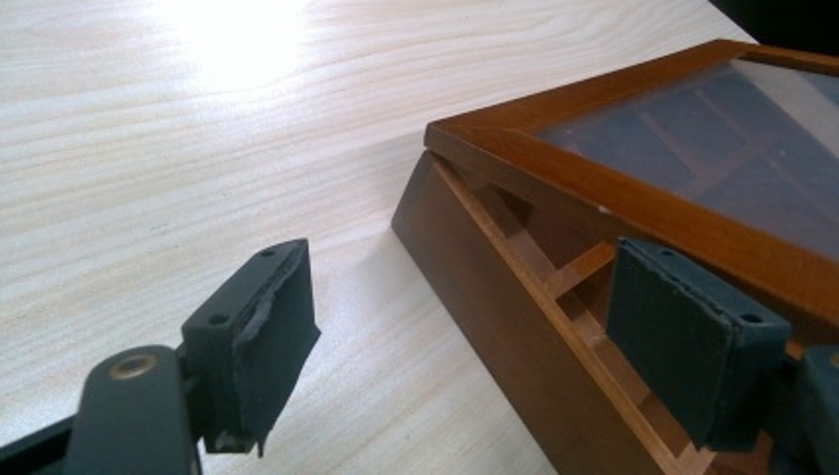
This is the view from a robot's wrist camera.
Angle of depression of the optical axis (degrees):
54°
